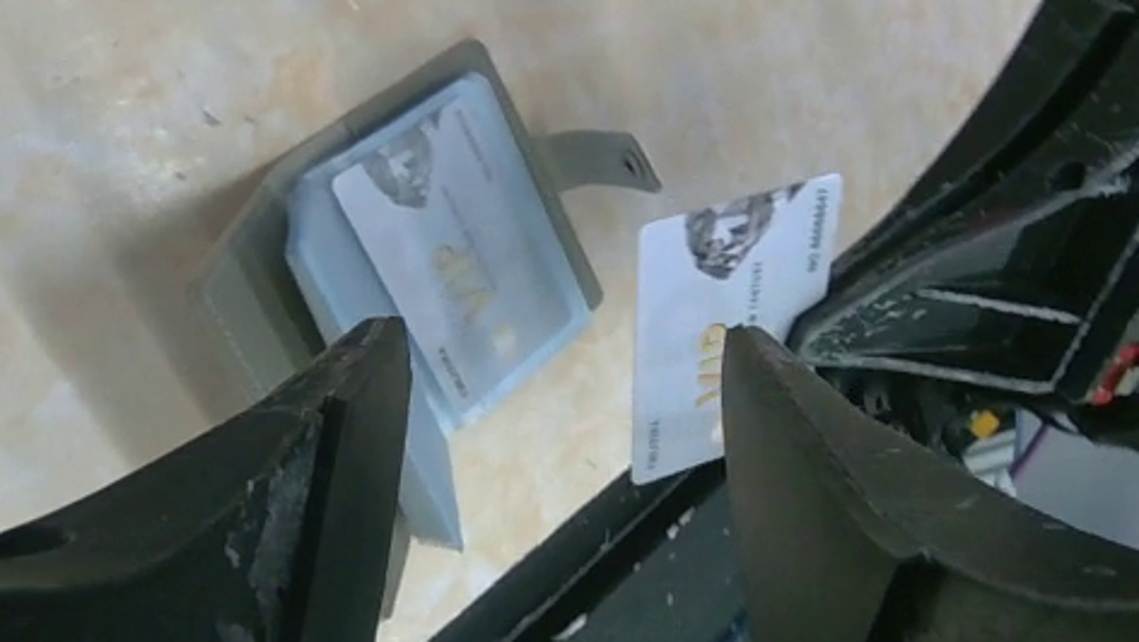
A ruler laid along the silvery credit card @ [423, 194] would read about 83 mm.
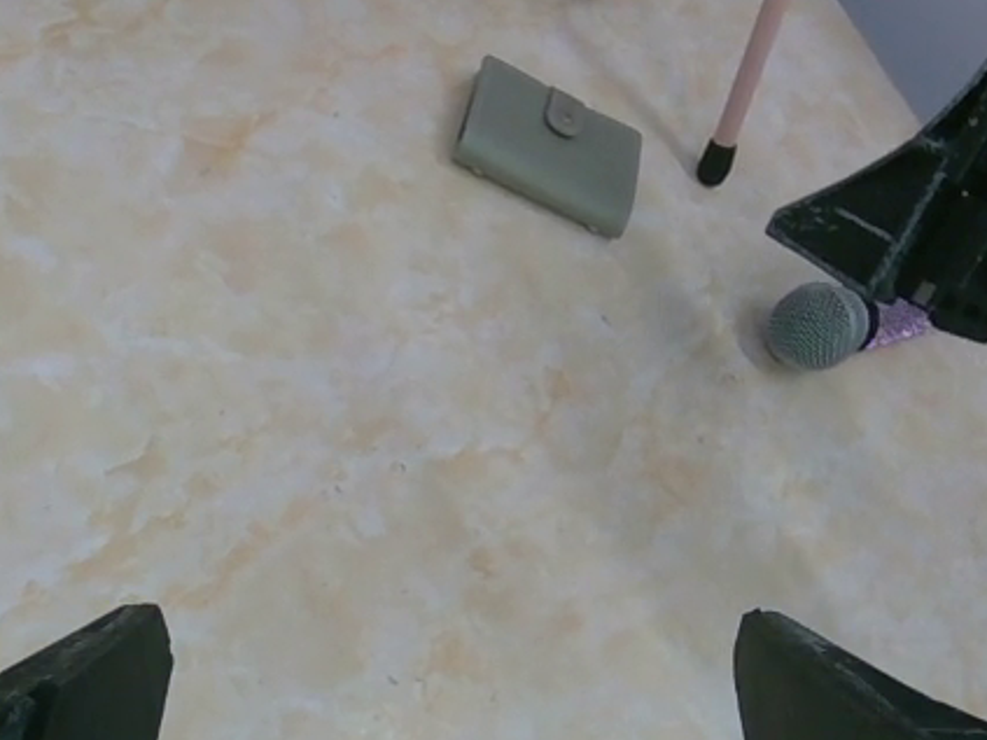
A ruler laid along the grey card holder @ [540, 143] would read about 105 mm.
